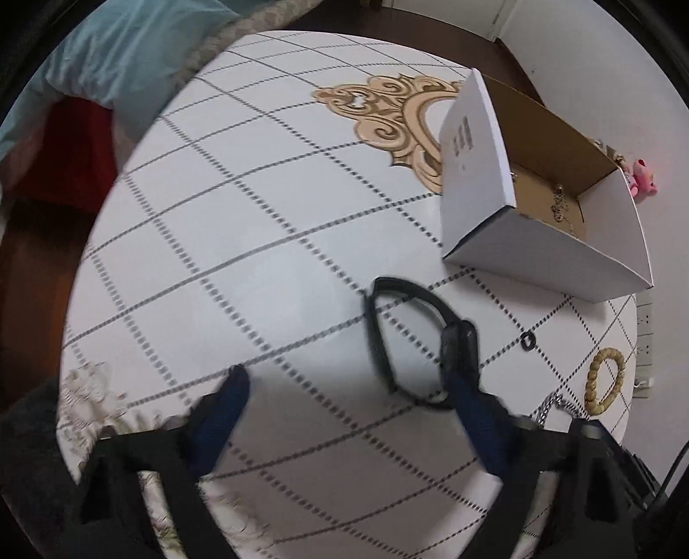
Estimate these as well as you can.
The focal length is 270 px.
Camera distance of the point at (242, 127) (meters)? That's 0.172 meters.
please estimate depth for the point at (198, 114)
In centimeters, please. It's 17.4 centimeters away.
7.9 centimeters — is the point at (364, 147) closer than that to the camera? no
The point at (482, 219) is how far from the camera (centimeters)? I'd say 10.9 centimeters.
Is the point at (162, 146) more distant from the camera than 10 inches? no
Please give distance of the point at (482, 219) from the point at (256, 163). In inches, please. Around 5.7 inches.
